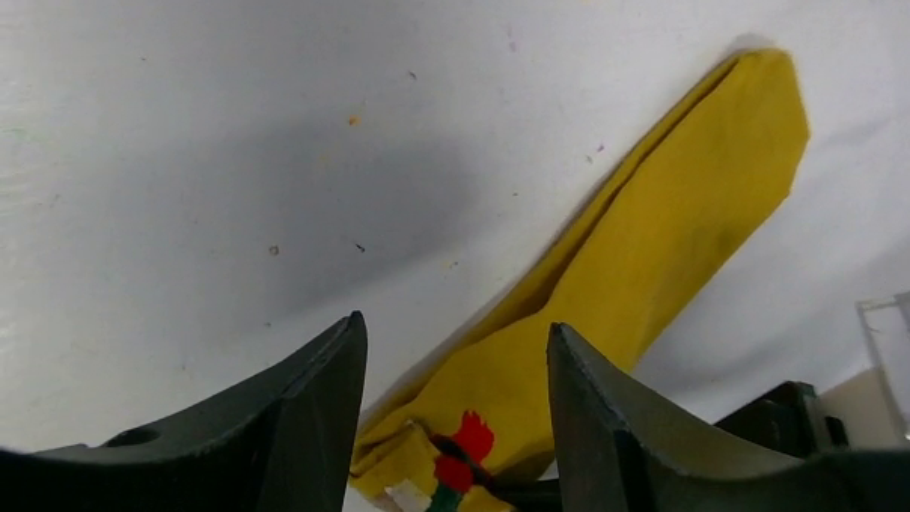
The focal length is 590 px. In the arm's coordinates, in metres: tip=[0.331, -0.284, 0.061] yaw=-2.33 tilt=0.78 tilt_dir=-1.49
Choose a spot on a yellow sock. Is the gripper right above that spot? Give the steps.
Yellow sock: pixel (708, 175)
Going straight down, the gripper lands at: (377, 276)
Error right in the image ≈ 0.147 m
Error up in the image ≈ 0.021 m
Image right, in the arm's axes = (cos(yaw), sin(yaw)) = (cos(-2.33), sin(-2.33)) = (-0.688, -0.725)
Image up, in the arm's axes = (-sin(yaw), cos(yaw)) = (0.725, -0.688)
Move = error right × image right + error up × image up = 0.147 × (-0.688, -0.725) + 0.021 × (0.725, -0.688) = (-0.086, -0.121) m
New position = tip + move = (0.331, -0.284) + (-0.086, -0.121) = (0.245, -0.405) m
Length of the move = √((-0.086)² + (-0.121)²) = 0.148 m
Lined up (within 0.02 m)? 0.148 ≥ 0.02, so no
